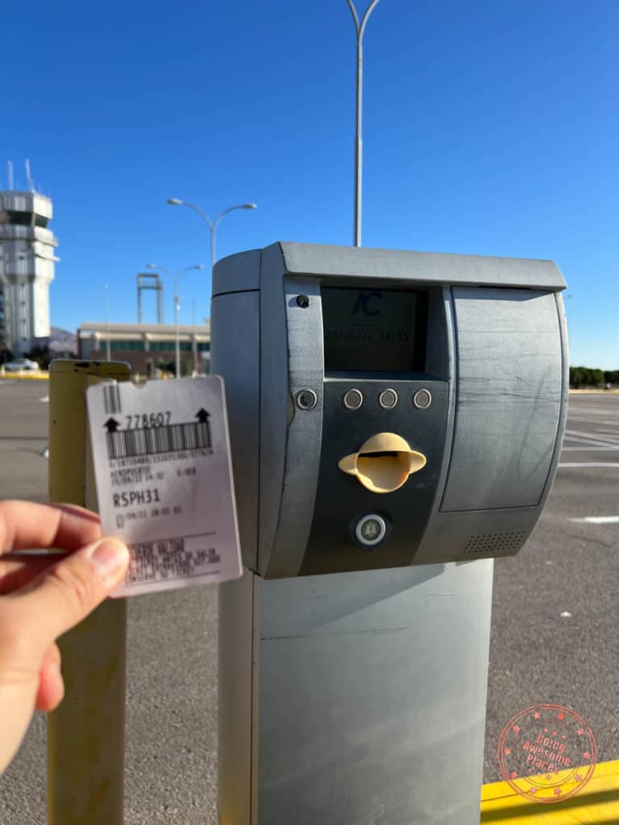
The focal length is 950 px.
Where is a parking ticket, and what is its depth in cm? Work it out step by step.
Position in the image: (166, 481)
Opposite edges: (146, 383), (185, 585)
Apparent size = sqrt((185 - 146)**2 + (585 - 383)**2) = 206 px
Physical size ~ 8.5 cm
Depth = focal length * physical size / apparent size = 950 * 8.5 / 206 = 39.2 cm
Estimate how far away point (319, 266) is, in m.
0.542
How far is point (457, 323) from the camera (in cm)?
57.4
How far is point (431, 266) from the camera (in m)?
0.572
